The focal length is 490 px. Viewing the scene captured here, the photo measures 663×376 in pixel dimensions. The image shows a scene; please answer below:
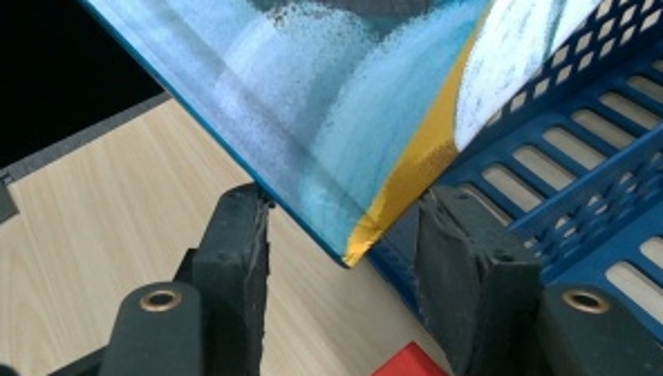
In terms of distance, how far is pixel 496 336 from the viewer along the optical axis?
0.246ft

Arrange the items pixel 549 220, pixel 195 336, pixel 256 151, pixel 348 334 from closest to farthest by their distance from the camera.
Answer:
pixel 195 336, pixel 256 151, pixel 549 220, pixel 348 334

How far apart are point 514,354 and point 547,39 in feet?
0.18

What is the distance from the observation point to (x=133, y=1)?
0.09 m

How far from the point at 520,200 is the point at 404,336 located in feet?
0.34

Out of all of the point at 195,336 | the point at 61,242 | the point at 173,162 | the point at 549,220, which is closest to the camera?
the point at 195,336

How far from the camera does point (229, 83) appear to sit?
89 millimetres

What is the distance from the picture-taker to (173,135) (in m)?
0.36

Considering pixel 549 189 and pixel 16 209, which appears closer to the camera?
pixel 549 189

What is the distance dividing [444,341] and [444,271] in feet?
0.04

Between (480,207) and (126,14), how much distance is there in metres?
0.07

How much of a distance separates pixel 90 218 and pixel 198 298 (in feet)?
0.94

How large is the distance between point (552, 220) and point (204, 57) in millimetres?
146

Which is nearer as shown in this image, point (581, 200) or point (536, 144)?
point (581, 200)

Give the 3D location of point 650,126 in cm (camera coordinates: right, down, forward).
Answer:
(18.8, -3.6, 29.9)

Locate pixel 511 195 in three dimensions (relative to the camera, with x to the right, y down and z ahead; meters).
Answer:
(0.101, 0.004, 0.280)

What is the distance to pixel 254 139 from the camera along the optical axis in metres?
0.09

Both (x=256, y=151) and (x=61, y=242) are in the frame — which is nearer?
(x=256, y=151)

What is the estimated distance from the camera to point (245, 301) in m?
0.07

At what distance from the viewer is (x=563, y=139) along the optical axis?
0.988ft

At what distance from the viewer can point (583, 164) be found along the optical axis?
0.29 m

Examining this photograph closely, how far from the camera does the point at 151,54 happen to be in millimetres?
89

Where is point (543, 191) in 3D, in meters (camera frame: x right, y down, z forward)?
(0.116, 0.002, 0.276)
